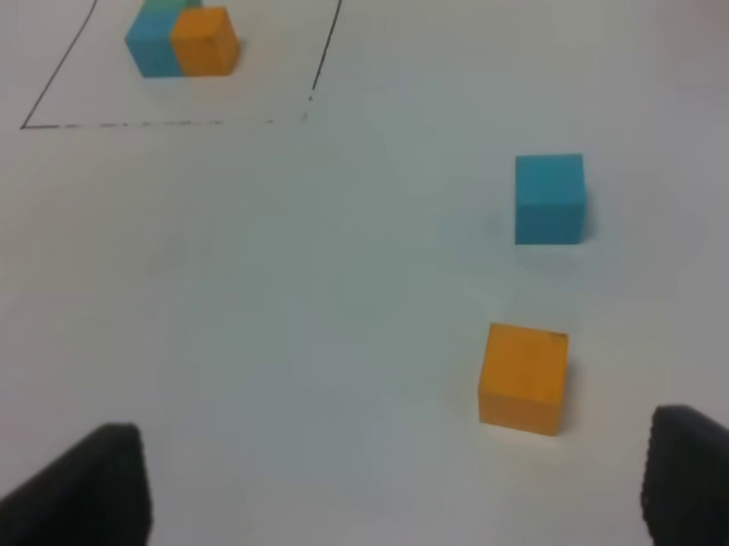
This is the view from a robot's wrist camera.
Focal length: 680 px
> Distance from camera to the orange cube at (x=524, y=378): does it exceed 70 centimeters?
No
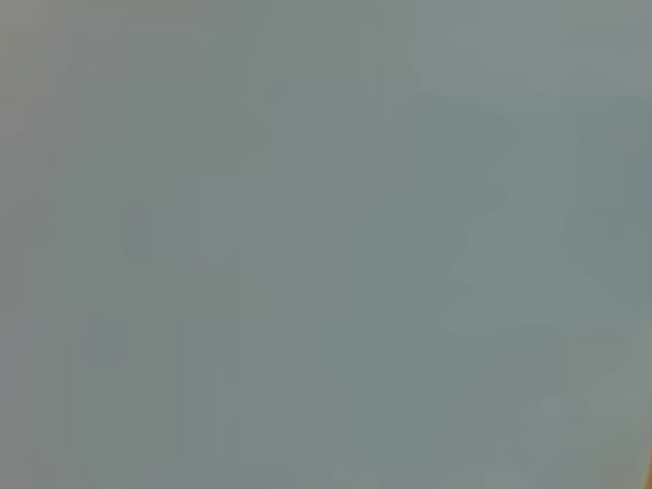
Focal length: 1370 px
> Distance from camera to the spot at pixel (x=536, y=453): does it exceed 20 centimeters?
Yes
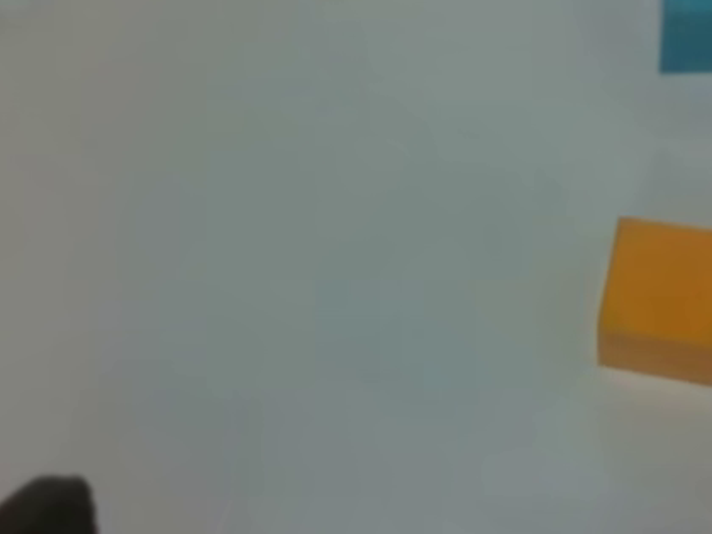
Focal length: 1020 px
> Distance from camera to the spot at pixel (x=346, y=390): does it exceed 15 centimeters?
Yes
